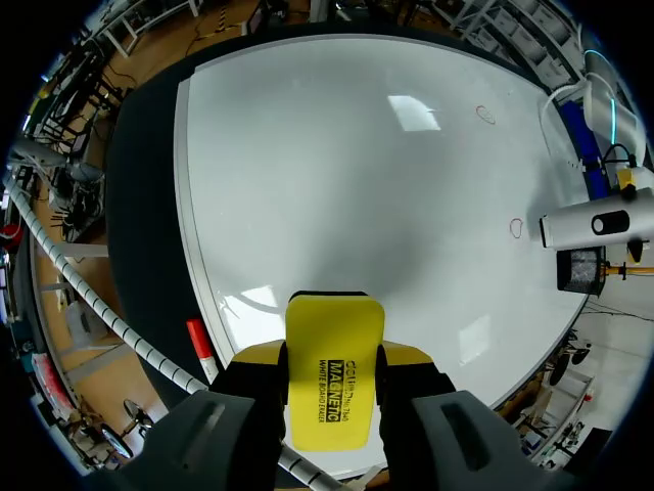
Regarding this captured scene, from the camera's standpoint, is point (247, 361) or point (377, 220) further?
point (377, 220)

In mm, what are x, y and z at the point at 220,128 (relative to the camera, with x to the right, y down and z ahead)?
(-111, -121, 167)

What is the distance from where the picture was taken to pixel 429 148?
187 mm

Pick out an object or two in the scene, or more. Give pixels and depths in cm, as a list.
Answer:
- yellow eraser [334,378]: 9.1 cm

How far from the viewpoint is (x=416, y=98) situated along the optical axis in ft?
0.619

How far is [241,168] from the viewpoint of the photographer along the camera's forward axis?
0.169 meters

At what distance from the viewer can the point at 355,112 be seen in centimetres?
18.1

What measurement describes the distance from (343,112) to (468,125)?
0.161m

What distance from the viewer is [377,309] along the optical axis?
0.096 m

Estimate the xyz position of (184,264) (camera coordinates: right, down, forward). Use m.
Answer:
(-0.135, 0.013, 0.163)

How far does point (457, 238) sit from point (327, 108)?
0.180 meters

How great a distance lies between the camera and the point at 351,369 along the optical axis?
92mm

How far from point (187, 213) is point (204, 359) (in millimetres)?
137

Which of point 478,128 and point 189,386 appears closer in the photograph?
point 189,386

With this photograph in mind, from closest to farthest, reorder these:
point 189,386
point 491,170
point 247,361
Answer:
point 247,361 < point 189,386 < point 491,170

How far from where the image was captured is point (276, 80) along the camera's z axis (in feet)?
0.570

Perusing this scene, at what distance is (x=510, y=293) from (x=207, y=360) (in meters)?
0.342

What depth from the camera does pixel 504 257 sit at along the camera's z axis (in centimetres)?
19.4
